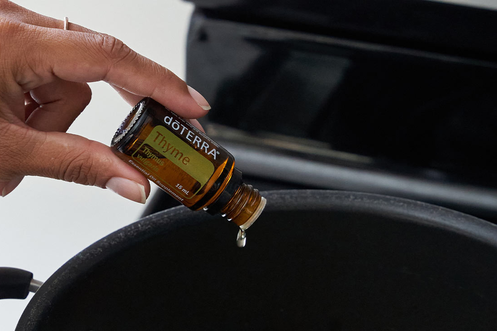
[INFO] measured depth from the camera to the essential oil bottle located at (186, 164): 35 cm
